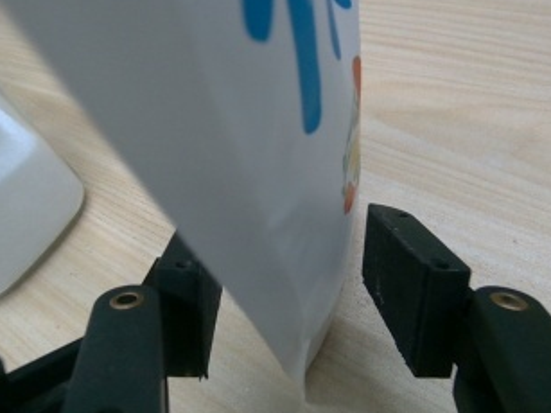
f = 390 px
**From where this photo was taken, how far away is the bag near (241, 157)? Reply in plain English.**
It's about 0.036 m away.

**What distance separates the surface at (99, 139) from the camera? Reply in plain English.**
I'd estimate 0.197 m.

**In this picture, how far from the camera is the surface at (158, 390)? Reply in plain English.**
0.049 m, roughly.

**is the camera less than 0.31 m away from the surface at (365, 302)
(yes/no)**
yes

